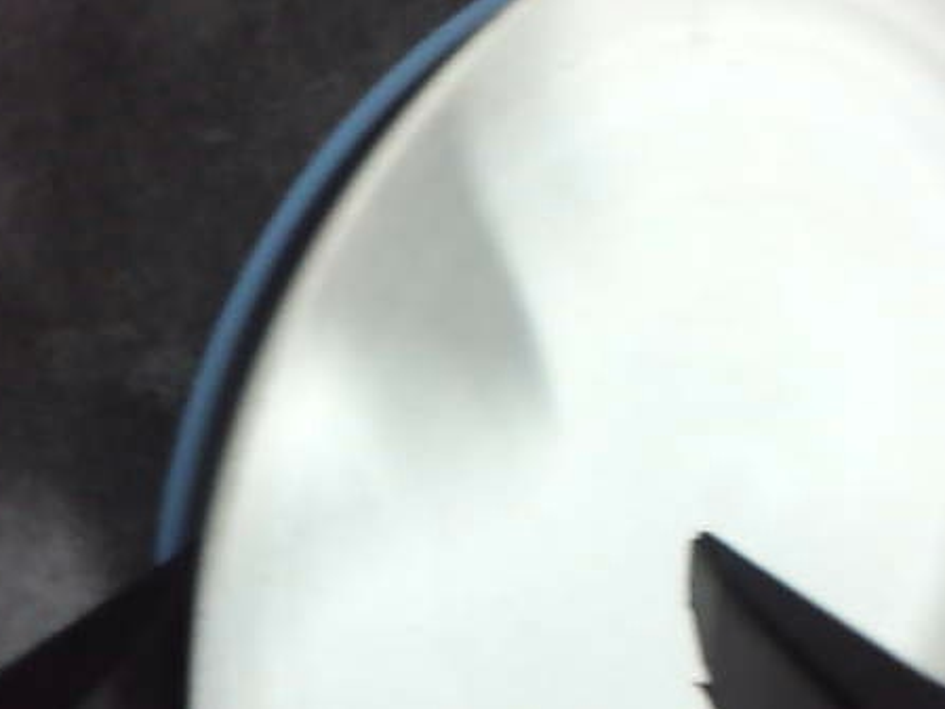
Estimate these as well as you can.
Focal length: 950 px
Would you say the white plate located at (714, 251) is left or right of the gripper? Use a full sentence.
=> To center on the white plate located at (714, 251), the arm must translate right.
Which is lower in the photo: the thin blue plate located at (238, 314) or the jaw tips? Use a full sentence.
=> The jaw tips are lower in the photo.
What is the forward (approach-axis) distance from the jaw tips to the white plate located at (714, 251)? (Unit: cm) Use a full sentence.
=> Along where the gripper points, the separation between its tips and the white plate located at (714, 251) is 7.0 centimetres.
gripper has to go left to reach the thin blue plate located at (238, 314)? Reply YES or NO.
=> YES
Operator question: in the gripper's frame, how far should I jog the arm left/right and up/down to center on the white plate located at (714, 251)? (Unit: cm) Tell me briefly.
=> The gripper should go 4.8 centimetres right and 2.3 centimetres up.
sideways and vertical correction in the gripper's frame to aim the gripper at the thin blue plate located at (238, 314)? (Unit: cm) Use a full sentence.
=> It's 3.3 centimetres left and 2.4 centimetres up in the gripper's frame.
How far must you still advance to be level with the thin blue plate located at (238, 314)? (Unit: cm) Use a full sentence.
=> The thin blue plate located at (238, 314) lies ahead of the gripper tips, along the gripper axis, by 2.9 centimetres.
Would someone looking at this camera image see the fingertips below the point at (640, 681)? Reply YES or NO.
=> NO.
